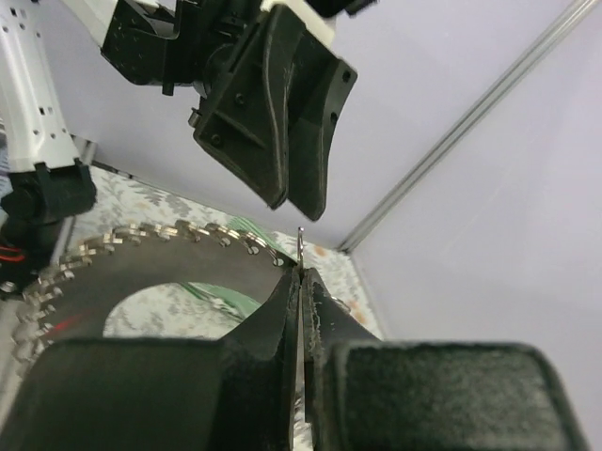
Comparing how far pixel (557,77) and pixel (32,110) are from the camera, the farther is pixel (557,77).
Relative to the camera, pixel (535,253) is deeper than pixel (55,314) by 22 inches.
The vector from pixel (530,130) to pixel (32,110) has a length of 35 inches.
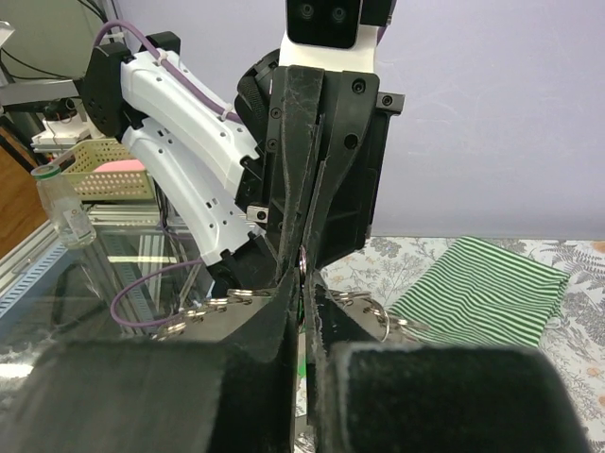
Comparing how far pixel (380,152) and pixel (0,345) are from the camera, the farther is pixel (0,345).
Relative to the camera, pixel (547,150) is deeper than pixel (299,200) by 20 inches.
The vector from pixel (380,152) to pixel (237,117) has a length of 7 inches.
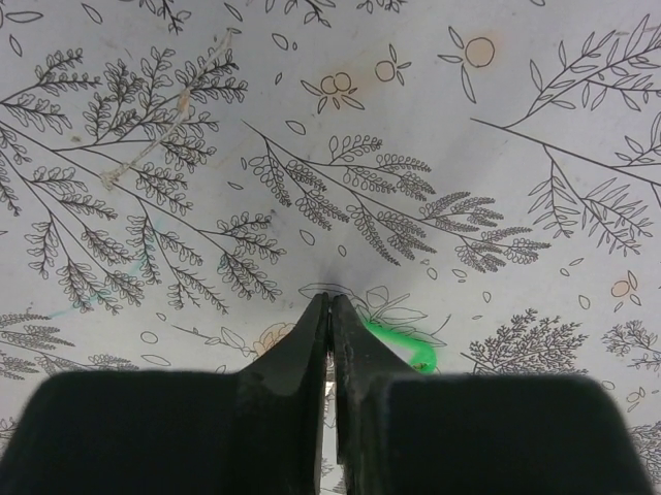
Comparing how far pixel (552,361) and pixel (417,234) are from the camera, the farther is pixel (552,361).
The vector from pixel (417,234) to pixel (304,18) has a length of 3 inches.
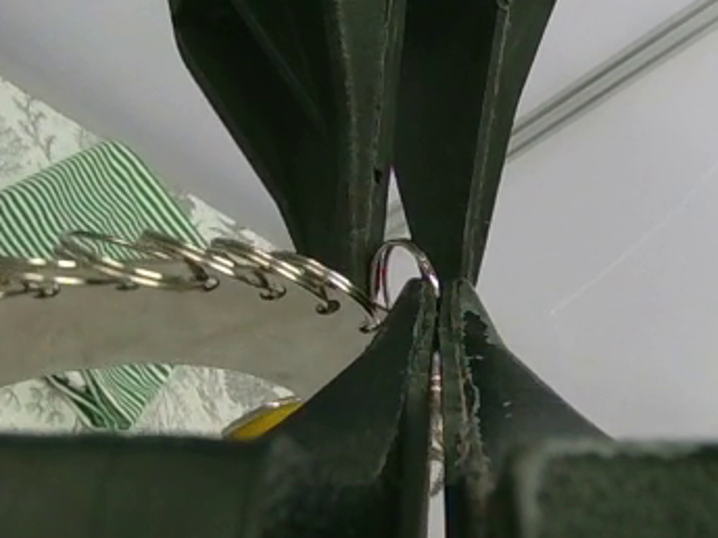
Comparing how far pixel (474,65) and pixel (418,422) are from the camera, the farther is pixel (474,65).
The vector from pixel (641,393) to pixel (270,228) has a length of 20 inches.
